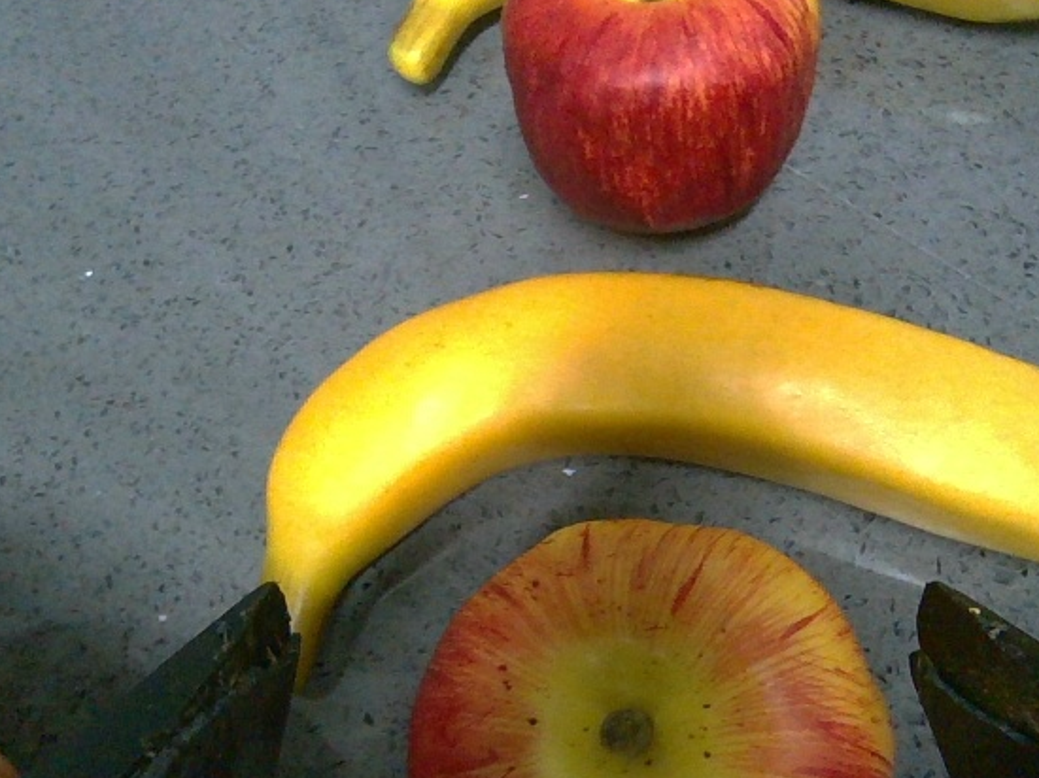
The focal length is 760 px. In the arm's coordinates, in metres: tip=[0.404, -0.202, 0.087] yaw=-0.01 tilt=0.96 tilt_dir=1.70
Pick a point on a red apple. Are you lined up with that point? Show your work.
Red apple: pixel (650, 727)
Spot straight below the gripper: (589, 599)
Offset right in the picture ≈ 0.007 m
Offset up in the picture ≈ -0.017 m
Picture right, in the arm's axes = (cos(yaw), sin(yaw)) = (cos(-0.01), sin(-0.01)) = (1.000, -0.010)
Picture up, in the arm's axes = (-sin(yaw), cos(yaw)) = (0.010, 1.000)
Move = offset right * picture right + offset up * picture up = 0.007 * (1.000, -0.010) + (-0.017) * (0.010, 1.000) = (0.007, -0.017) m
New position = tip + move = (0.404, -0.202) + (0.007, -0.017) = (0.411, -0.219) m
Distance to move = sqrt(0.007^2 + (-0.017)^2) = 0.018 m
Lined up (within 0.02 m)? 0.018 < 0.02, so yes
